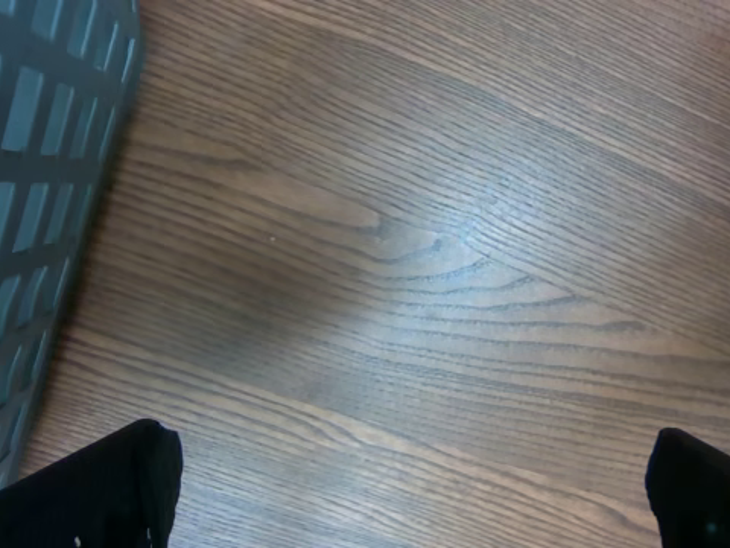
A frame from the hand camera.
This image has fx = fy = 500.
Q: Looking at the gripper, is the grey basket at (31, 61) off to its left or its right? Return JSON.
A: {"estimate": "left"}
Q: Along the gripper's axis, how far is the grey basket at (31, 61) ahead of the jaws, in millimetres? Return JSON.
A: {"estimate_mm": 88}
